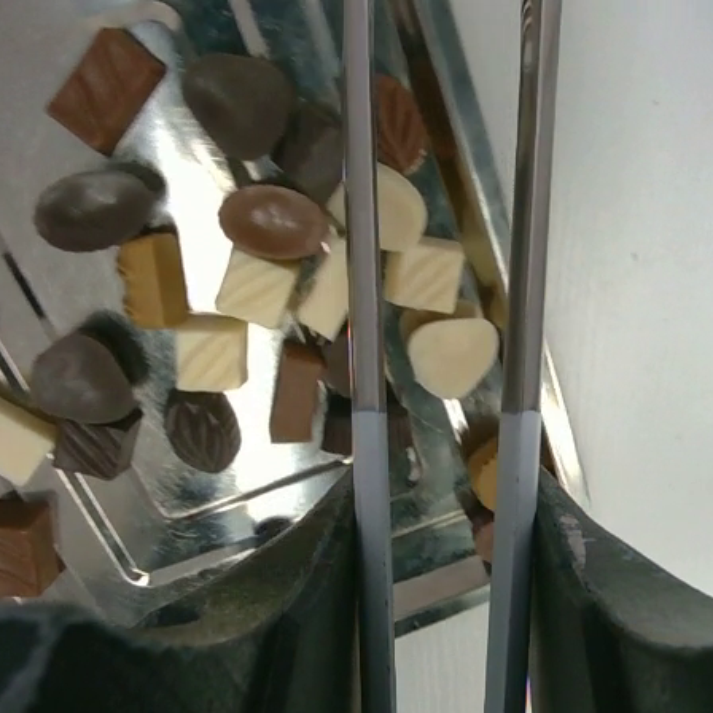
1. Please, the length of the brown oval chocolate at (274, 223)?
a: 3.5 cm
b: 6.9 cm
a
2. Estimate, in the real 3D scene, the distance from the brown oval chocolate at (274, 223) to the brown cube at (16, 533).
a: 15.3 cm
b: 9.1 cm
a
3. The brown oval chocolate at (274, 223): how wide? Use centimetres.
2.4 cm
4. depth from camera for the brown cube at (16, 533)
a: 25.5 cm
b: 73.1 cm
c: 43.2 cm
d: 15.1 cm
a
